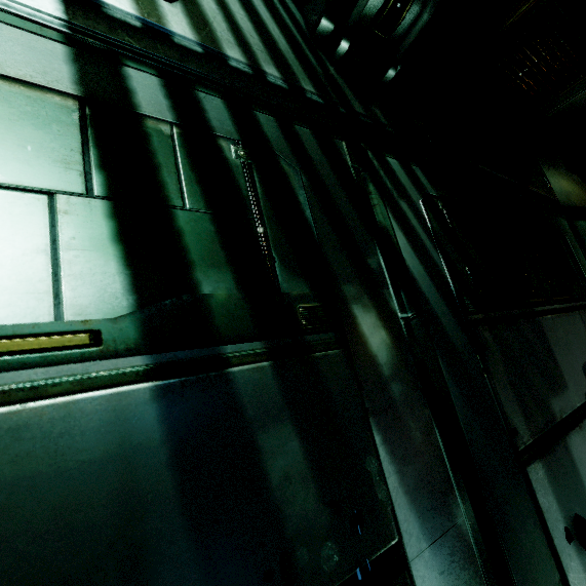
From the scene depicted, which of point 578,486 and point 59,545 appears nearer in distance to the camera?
point 59,545

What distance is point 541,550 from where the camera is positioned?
143 cm

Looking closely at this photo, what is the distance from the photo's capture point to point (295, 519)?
859 millimetres

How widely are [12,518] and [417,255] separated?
1752mm

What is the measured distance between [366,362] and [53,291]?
1.01 m

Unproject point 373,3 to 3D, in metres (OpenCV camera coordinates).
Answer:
(0.43, -1.56, 1.85)

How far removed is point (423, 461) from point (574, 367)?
1.91 metres

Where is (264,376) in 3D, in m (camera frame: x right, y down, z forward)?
(-0.09, 0.25, 0.97)

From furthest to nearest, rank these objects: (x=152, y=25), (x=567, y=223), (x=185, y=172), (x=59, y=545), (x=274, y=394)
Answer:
(x=567, y=223) → (x=152, y=25) → (x=185, y=172) → (x=274, y=394) → (x=59, y=545)

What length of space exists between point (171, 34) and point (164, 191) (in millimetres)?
735

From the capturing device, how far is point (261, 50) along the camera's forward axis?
160 cm

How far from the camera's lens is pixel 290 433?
95 centimetres

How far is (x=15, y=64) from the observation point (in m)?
0.90

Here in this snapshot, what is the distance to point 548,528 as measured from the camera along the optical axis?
1.51 m

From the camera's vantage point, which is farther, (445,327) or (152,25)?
(445,327)

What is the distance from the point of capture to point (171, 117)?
1.14 metres

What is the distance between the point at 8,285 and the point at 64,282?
0.10 meters

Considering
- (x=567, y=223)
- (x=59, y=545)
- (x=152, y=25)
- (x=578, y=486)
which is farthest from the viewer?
(x=567, y=223)

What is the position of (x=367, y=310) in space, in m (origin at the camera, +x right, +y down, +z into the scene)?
(0.31, 0.07, 1.36)

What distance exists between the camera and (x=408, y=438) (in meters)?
1.22

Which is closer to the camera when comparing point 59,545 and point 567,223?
point 59,545

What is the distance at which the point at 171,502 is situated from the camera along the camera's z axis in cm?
72

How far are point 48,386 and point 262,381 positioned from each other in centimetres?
52
